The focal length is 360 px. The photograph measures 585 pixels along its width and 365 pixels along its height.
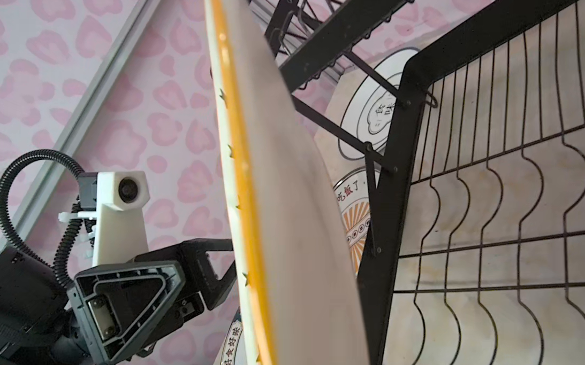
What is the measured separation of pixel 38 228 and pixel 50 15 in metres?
0.348

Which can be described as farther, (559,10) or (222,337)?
(222,337)

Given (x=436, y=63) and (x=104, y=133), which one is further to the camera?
(x=104, y=133)

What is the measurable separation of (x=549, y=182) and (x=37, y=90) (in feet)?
2.596

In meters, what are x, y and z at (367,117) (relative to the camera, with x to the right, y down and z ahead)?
(0.138, -0.108, 0.637)

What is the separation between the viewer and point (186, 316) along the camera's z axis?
0.343 m

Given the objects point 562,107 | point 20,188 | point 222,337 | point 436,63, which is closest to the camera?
point 562,107

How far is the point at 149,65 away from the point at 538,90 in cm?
68.7

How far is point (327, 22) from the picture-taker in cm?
19.5

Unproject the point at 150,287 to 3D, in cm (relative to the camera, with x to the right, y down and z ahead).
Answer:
(-10.3, 7.5, 28.3)

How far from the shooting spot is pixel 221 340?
0.828 meters

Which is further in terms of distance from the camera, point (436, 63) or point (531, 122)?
point (436, 63)

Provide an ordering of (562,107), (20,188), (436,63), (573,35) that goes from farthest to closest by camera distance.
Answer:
(20,188) > (436,63) > (573,35) > (562,107)

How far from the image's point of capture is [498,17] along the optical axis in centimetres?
37.5

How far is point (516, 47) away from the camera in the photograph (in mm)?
382

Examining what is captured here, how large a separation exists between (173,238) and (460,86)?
2.047 feet

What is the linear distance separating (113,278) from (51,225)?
0.517m

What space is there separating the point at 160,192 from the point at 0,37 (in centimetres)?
33.7

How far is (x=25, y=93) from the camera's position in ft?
2.279

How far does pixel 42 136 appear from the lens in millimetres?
704

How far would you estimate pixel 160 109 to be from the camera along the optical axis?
774mm

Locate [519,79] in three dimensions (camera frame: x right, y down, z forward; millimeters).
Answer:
(242, -102, 355)

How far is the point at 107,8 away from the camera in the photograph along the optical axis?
28.90 inches
